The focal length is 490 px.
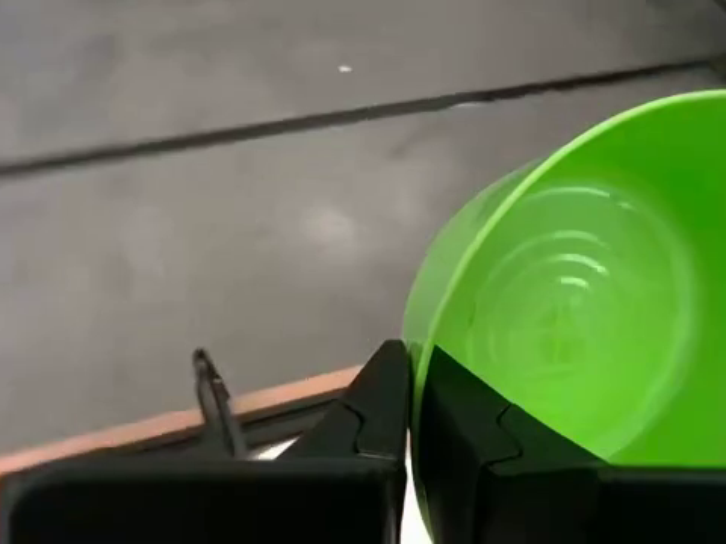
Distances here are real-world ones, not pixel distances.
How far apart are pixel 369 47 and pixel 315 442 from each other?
6.593ft

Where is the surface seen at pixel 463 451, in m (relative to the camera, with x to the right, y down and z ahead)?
(0.014, 0.024, 0.066)

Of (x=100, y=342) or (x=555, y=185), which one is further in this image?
(x=100, y=342)

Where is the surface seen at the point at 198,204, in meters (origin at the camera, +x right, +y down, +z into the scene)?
(-0.462, -0.189, 1.374)

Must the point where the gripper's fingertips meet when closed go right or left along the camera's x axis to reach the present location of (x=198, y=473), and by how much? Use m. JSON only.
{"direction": "left", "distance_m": 0.021}

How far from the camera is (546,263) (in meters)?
0.133

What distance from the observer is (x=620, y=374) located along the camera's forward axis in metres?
0.144

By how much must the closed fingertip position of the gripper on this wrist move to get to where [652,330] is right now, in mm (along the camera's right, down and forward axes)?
(76, -3, 34)

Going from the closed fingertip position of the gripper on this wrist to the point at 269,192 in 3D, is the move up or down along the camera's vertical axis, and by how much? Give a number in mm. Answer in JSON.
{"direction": "up", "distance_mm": 250}

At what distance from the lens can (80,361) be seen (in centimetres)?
109.1

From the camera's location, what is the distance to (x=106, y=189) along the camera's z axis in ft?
4.513

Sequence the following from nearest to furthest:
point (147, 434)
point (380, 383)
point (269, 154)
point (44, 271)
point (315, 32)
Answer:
point (380, 383) → point (147, 434) → point (44, 271) → point (269, 154) → point (315, 32)

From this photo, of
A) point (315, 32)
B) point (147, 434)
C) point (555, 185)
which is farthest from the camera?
point (315, 32)

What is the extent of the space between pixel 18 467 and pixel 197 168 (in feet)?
4.113

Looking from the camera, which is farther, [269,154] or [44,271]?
[269,154]

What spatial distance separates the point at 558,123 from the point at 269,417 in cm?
173.4

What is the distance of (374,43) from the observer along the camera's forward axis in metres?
1.886

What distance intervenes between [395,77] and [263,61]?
0.478 metres

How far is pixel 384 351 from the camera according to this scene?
0.324 ft

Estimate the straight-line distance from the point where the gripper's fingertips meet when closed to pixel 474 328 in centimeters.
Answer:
3.1

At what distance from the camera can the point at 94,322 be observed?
1.145m

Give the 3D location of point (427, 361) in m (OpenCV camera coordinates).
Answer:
(0.011, 0.016, 0.087)

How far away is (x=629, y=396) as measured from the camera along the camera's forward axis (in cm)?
14.5

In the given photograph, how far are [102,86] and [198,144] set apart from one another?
1.400ft

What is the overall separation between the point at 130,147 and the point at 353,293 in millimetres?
830

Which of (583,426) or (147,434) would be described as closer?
(583,426)

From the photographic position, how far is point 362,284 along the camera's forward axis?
1.271 m
